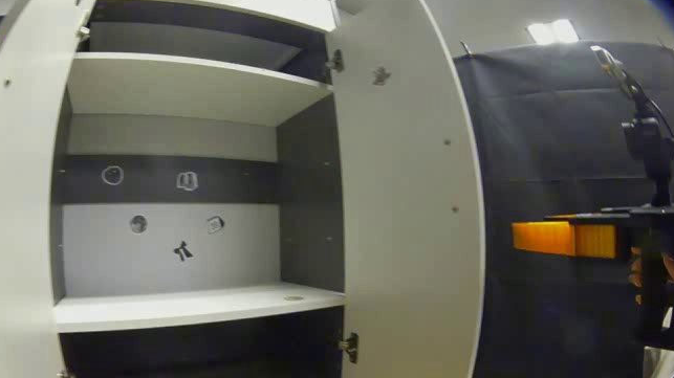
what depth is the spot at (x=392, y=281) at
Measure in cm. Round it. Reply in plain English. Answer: Looks like 49 centimetres.
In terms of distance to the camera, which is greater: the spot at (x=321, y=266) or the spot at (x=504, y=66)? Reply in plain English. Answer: Farther: the spot at (x=504, y=66)
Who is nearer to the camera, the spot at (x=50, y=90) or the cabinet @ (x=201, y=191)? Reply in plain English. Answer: I'd say the spot at (x=50, y=90).
